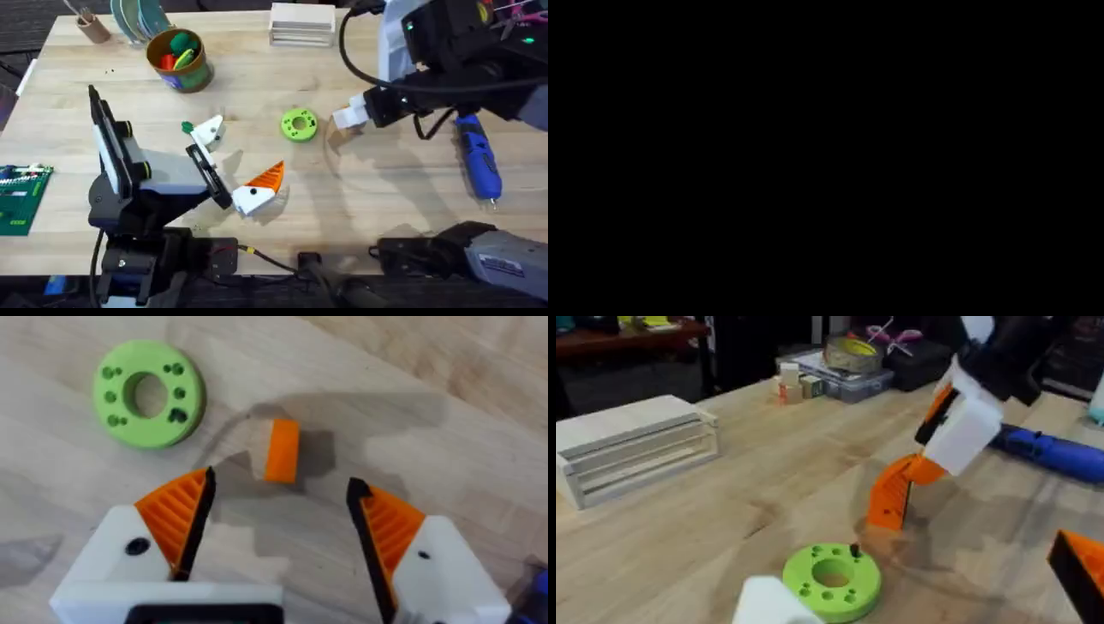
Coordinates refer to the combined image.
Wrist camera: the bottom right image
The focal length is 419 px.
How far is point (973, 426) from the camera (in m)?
0.341
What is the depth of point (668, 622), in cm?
34.3
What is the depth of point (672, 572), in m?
0.387
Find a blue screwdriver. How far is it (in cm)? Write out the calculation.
Pixel: (1064, 447)
Opposite edges: (1051, 470), (1060, 438)
Apparent size = sqrt((1060 - 1051)^2 + (470 - 438)^2) = 33 px
True size: about 4.7 cm
Distance from the camera = focal length * true size / apparent size = 419 * 4.7 / 33 = 59.7 cm
